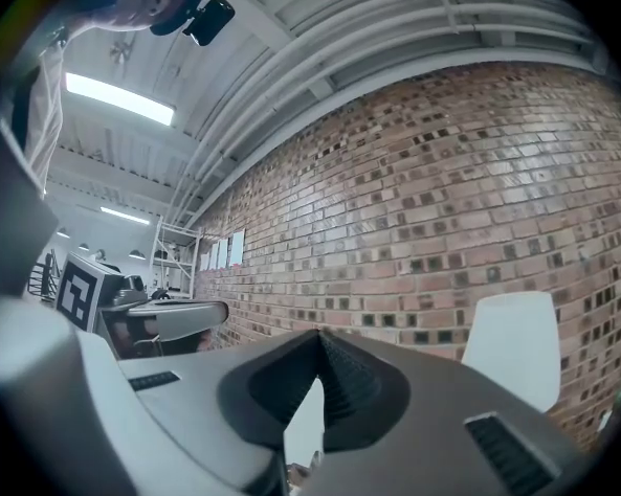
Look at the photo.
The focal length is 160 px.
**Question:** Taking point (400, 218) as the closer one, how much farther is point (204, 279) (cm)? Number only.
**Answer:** 107

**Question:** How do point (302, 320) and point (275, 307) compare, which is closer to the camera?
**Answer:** point (302, 320)

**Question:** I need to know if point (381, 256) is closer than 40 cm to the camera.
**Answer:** no

